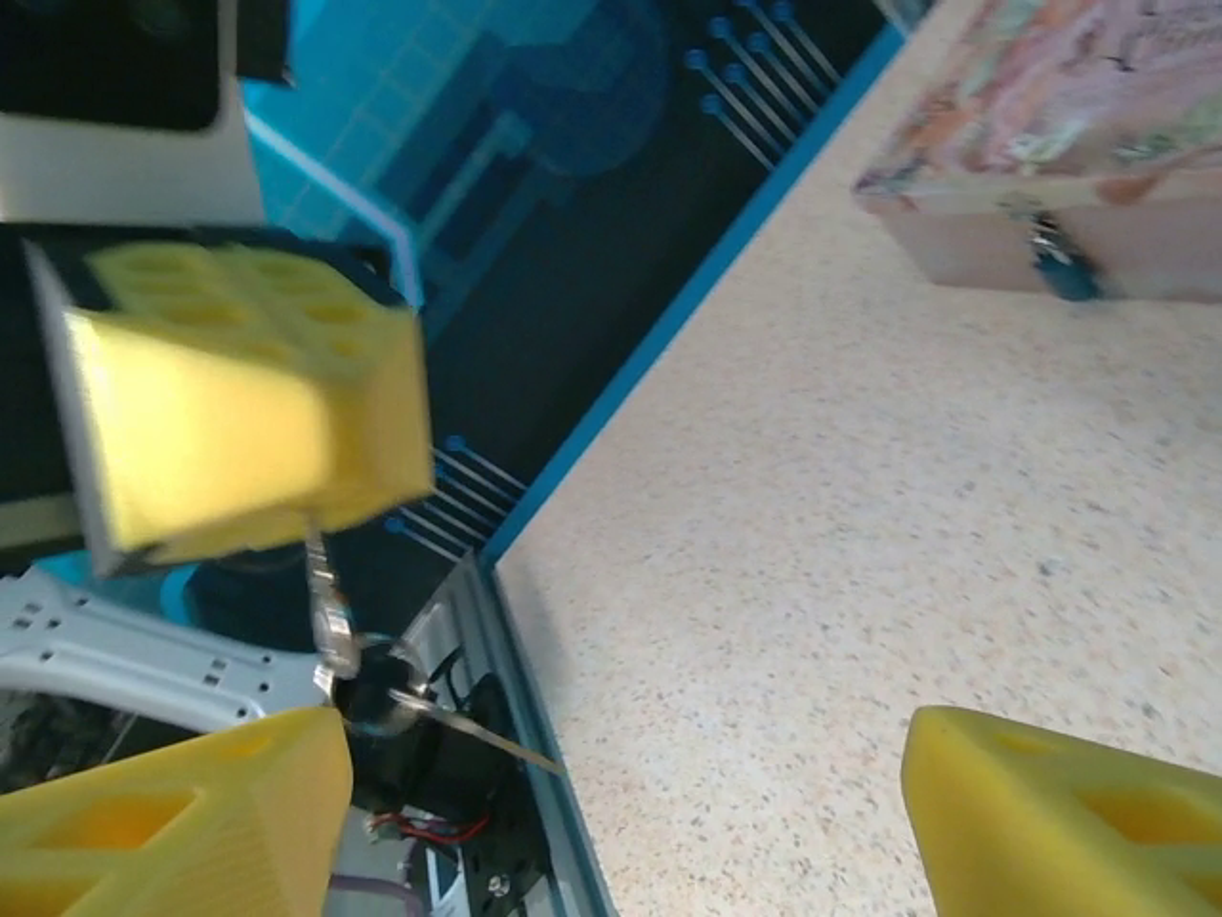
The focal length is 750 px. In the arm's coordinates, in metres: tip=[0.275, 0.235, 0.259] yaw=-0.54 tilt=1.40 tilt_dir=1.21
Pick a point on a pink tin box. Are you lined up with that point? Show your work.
Pink tin box: pixel (1070, 134)
Spot straight below the gripper: below the image
Error right in the image ≈ 0.132 m
Error up in the image ≈ 0.305 m
Image right, in the arm's axes = (cos(yaw), sin(yaw)) = (cos(-0.54), sin(-0.54)) = (0.858, -0.514)
Image up, in the arm's axes = (-sin(yaw), cos(yaw)) = (0.514, 0.858)
Move = error right × image right + error up × image up = 0.132 × (0.858, -0.514) + 0.305 × (0.514, 0.858) = (0.270, 0.194) m
New position = tip + move = (0.275, 0.235) + (0.270, 0.194) = (0.545, 0.429) m
Length of the move = √(0.270² + 0.194²) = 0.332 m
Lined up (within 0.02 m)? 0.332 ≥ 0.02, so no
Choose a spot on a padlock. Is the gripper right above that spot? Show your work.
Padlock: pixel (1056, 264)
Spot straight below the gripper: below the image
Error right in the image ≈ 0.098 m
Error up in the image ≈ 0.292 m
Image right, in the arm's axes = (cos(yaw), sin(yaw)) = (cos(-0.54), sin(-0.54)) = (0.858, -0.514)
Image up, in the arm's axes = (-sin(yaw), cos(yaw)) = (0.514, 0.858)
Move = error right × image right + error up × image up = 0.098 × (0.858, -0.514) + 0.292 × (0.514, 0.858) = (0.234, 0.200) m
New position = tip + move = (0.275, 0.235) + (0.234, 0.200) = (0.509, 0.435) m
Length of the move = √(0.234² + 0.200²) = 0.308 m
Lined up (within 0.02 m)? 0.308 ≥ 0.02, so no
